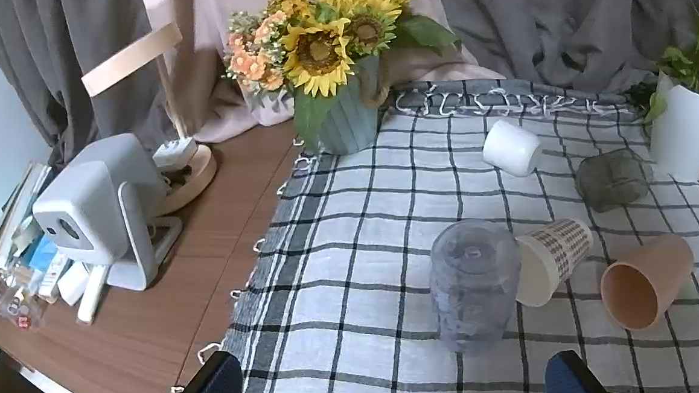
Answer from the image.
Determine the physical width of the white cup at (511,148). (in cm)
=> 7
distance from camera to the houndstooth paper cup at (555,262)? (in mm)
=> 311
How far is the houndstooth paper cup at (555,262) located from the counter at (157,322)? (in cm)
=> 46
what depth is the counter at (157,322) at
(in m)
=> 0.40
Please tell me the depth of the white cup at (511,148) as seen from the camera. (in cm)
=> 45
